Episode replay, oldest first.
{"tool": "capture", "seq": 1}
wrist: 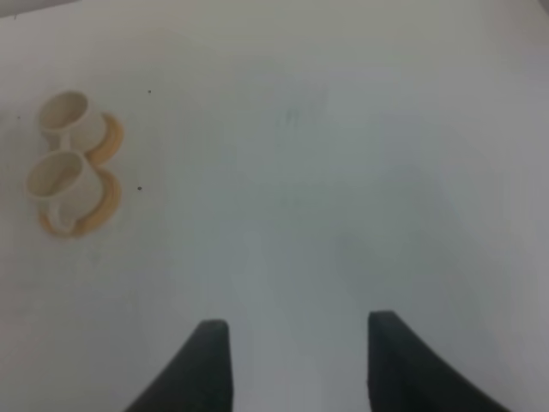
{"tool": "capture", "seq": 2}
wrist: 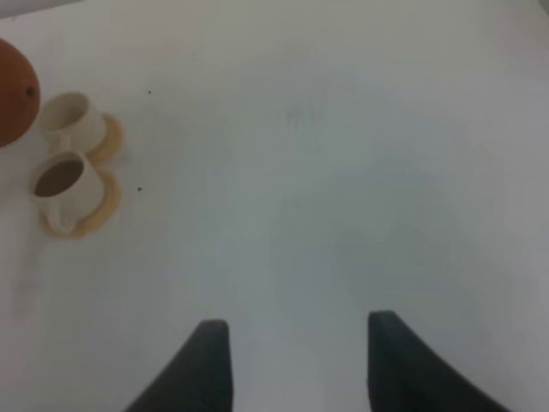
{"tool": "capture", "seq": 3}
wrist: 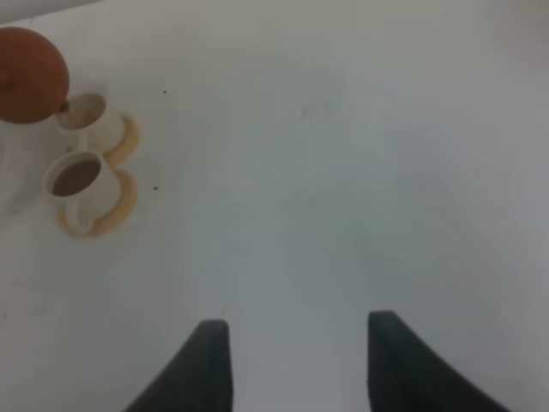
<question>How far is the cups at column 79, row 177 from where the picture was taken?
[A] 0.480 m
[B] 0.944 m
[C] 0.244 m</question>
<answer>[A] 0.480 m</answer>
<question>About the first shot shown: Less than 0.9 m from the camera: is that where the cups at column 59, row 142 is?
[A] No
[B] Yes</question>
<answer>[B] Yes</answer>
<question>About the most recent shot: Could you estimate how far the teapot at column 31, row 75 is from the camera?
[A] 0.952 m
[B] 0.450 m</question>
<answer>[B] 0.450 m</answer>
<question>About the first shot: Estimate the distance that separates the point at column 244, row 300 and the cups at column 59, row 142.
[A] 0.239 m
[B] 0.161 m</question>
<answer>[A] 0.239 m</answer>
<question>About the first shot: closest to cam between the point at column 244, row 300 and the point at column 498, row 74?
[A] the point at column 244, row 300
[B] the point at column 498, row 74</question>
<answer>[A] the point at column 244, row 300</answer>
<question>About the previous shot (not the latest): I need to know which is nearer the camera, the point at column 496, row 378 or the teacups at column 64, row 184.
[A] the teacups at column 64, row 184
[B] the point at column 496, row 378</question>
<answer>[B] the point at column 496, row 378</answer>
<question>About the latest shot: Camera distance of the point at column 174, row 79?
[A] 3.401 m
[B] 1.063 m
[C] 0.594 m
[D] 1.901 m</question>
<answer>[C] 0.594 m</answer>
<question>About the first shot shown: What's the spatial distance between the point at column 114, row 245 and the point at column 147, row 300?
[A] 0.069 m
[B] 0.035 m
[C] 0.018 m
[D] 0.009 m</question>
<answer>[A] 0.069 m</answer>
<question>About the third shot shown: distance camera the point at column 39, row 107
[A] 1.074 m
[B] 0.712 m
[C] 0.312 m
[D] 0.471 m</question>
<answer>[D] 0.471 m</answer>
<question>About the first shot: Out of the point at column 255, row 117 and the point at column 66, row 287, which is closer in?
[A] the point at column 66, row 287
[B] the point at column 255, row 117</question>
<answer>[A] the point at column 66, row 287</answer>
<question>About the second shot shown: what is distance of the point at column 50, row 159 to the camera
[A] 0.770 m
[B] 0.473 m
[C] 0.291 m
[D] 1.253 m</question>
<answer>[B] 0.473 m</answer>
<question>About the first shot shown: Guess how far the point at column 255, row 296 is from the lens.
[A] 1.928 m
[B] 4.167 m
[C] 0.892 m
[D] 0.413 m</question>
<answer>[D] 0.413 m</answer>
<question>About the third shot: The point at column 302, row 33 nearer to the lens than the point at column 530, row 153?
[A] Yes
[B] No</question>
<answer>[B] No</answer>
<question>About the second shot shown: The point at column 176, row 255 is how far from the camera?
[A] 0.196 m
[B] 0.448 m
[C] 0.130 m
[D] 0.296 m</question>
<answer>[B] 0.448 m</answer>
